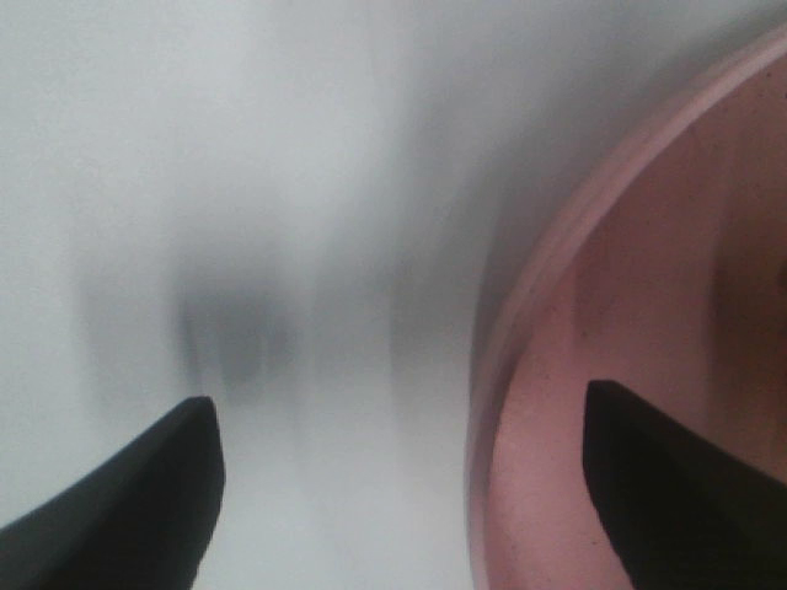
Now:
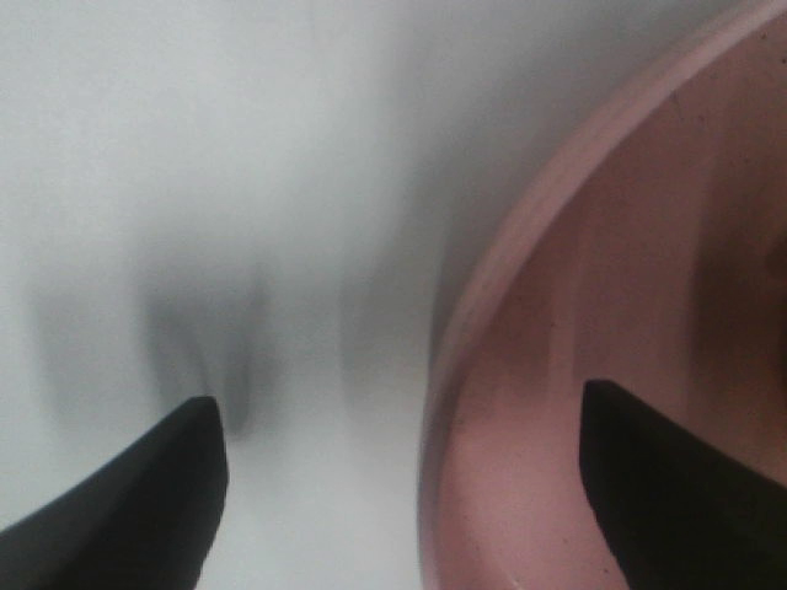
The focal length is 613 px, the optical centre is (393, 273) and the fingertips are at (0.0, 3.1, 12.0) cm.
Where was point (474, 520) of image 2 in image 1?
[510, 519]
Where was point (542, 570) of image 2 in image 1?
[573, 571]
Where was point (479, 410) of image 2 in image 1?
[521, 410]
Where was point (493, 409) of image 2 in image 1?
[531, 411]
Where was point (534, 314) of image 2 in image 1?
[569, 320]
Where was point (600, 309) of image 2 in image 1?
[628, 317]
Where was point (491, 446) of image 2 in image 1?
[531, 445]
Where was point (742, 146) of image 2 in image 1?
[752, 171]
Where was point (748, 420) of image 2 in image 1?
[764, 421]
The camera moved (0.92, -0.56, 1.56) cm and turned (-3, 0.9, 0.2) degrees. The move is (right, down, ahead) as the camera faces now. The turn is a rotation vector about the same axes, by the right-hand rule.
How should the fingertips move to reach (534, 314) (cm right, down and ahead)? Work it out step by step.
Match in image 1: (569, 320)
Lens distortion: small
With the camera's turn undone = (569, 320) rotated by (3, -0.9, -0.2) degrees = (558, 287)
Parallax in y = 287 - 314 = -27 px
Pixels from centre = 287 - 273 = 14 px
Depth = (focal length · move down - pixels from centre · move ahead) / parallax = (613 · (-0.56) - 14 · 1.56) / (-27) = (-343.28 - 21.84) / (-27) = -365.12 / (-27) = 13.5 cm
Right of the camera = (x - centre x) · depth / focal length = (534 - 393) · 13.5 / 613 = 3.1 cm
Down from the camera = (y - centre y) · depth / focal length = (314 - 273) · 13.5 / 613 = 0.9 cm
From the fingertips = (right, down, depth) - fingertips = (3.1, 0.9, 13.5) - (0.0, 3.1, 12.0) = (3.1, -2.2, 1.5) cm
Would closing now pinch that exact spot? no
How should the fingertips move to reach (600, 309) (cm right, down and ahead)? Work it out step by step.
Match in image 1: (628, 317)
Lens distortion: small
With the camera's turn undone = (628, 317) rotated by (3, -0.9, -0.2) degrees = (617, 284)
Parallax in y = 284 - 309 = -25 px
Pixels from centre = 284 - 273 = 11 px
Depth = (focal length · move down - pixels from centre · move ahead) / parallax = (613 · (-0.56) - 11 · 1.56) / (-25) = (-343.28 - 17.16) / (-25) = -360.44 / (-25) = 14.4 cm
Right of the camera = (x - centre x) · depth / focal length = (600 - 393) · 14.4 / 613 = 4.9 cm
Down from the camera = (y - centre y) · depth / focal length = (309 - 273) · 14.4 / 613 = 0.8 cm
From the fingertips = (right, down, depth) - fingertips = (4.9, 0.8, 14.4) - (0.0, 3.1, 12.0) = (4.9, -2.3, 2.4) cm
Would closing now pinch that exact spot? no
